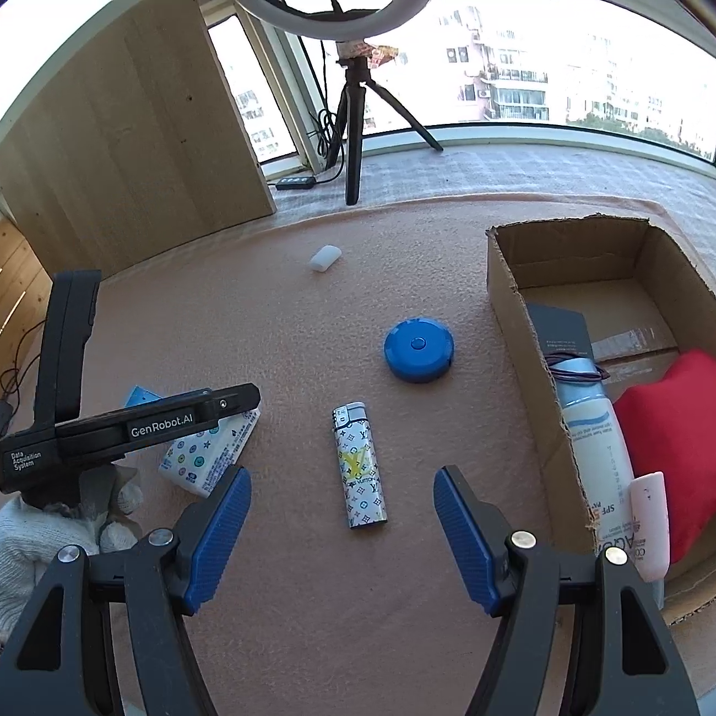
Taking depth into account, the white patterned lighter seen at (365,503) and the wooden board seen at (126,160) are 54.4 cm apart.
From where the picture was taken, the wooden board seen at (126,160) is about 34.8 cm away.
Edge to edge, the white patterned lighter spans 2.3 cm.
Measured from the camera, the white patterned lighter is 19.1 cm away.
